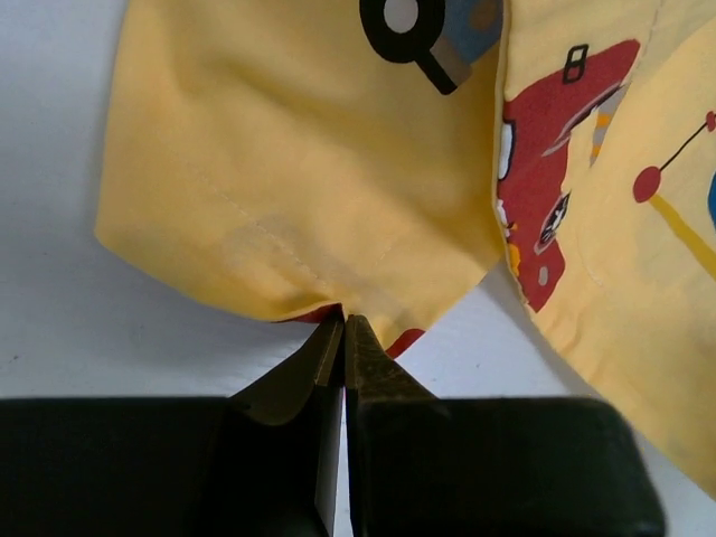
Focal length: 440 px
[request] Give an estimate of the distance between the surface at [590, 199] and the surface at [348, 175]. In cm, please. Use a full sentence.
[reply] The distance from the surface at [590, 199] to the surface at [348, 175] is 9.1 cm.
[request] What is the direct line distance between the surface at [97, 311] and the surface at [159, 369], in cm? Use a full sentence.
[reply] The actual distance between the surface at [97, 311] and the surface at [159, 369] is close to 2.6 cm.
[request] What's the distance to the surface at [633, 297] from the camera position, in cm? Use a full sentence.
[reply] The surface at [633, 297] is at a depth of 18.6 cm.
